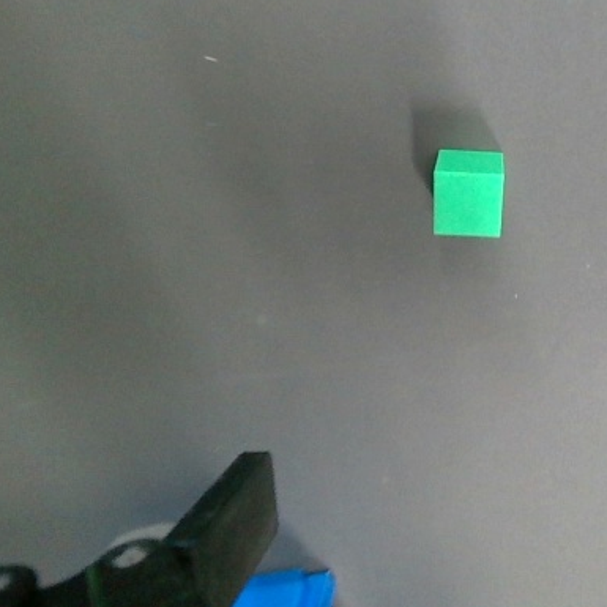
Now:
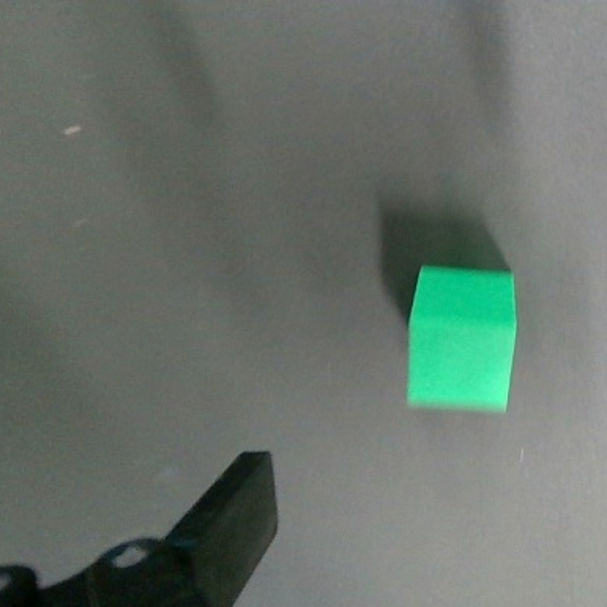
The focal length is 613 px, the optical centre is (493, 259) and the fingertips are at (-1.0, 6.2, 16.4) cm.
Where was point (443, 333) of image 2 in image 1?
[456, 182]
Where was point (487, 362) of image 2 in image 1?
[486, 204]
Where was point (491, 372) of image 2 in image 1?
[488, 211]
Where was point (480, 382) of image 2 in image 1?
[481, 217]
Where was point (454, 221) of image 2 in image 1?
[461, 114]
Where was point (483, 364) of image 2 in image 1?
[483, 206]
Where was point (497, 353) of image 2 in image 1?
[492, 197]
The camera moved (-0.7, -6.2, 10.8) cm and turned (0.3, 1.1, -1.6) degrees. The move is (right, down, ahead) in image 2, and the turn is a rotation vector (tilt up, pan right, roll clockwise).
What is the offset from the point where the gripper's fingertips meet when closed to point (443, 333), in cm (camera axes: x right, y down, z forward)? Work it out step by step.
In image 1: (456, 182)
Lens distortion: small
Without the rotation = (456, 182) rotated by (-0.3, -1.1, 1.6) degrees = (446, 184)
Shift in y = 184 - 333 = -149 px
Pixels from centre = 184 - 259 = -75 px
Depth = (focal length * move down - pixels from centre * move ahead) / shift = (613 * (-6.2) - (-75) * 10.8) / (-149) = (-3800.6 - (-810)) / (-149) = -2990.6 / (-149) = 20.1 cm
Right of the camera = (x - centre x) * depth / focal length = (443 - 493) * 20.1 / 613 = -1.6 cm
Down from the camera = (y - centre y) * depth / focal length = (333 - 259) * 20.1 / 613 = 2.4 cm
From the fingertips = (right, down, depth) - fingertips = (-1.6, 2.4, 20.1) - (-1.0, 6.2, 16.4) = (-0.6, -3.8, 3.7) cm
Would closing now pinch that exact spot? no
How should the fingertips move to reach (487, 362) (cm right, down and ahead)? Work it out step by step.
In image 1: (486, 204)
Lens distortion: small
Without the rotation = (486, 204) rotated by (-0.3, -1.1, 1.6) degrees = (476, 207)
Shift in y = 207 - 362 = -155 px
Pixels from centre = 207 - 259 = -52 px
Depth = (focal length * move down - pixels from centre * move ahead) / shift = (613 * (-6.2) - (-52) * 10.8) / (-155) = (-3800.6 - (-561.6)) / (-155) = -3239 / (-155) = 20.9 cm
Right of the camera = (x - centre x) * depth / focal length = (487 - 493) * 20.9 / 613 = -0.2 cm
Down from the camera = (y - centre y) * depth / focal length = (362 - 259) * 20.9 / 613 = 3.5 cm
From the fingertips = (right, down, depth) - fingertips = (-0.2, 3.5, 20.9) - (-1.0, 6.2, 16.4) = (0.8, -2.7, 4.5) cm
Would closing now pinch that exact spot? no
